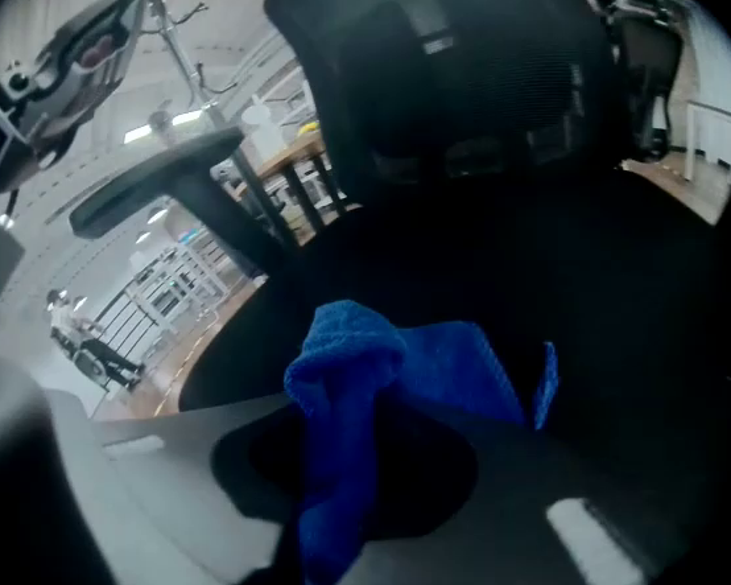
Question: What's the distance from my viewpoint to the spot at column 351, row 130? In cm, please. Reply in plain English.
Answer: Somewhere near 25.9 cm.

Question: Compute the depth of the spot at column 312, row 359 in camera coordinates. In cm, please. Reply in plain English.
Answer: The camera is 7.4 cm from the spot at column 312, row 359.

Question: At what distance from the camera does the spot at column 339, row 161 appear? In cm, please. Reply in plain English.
Answer: It's about 31.3 cm away.

Question: Tell me: the spot at column 283, row 225 or the spot at column 309, row 439, which is nearer the camera? Reply in plain English.
Answer: The nearer one is the spot at column 309, row 439.

Question: Please tell me the depth of the spot at column 345, row 139 as seen from the camera. In cm, please. Reply in plain English.
Answer: 27.5 cm.

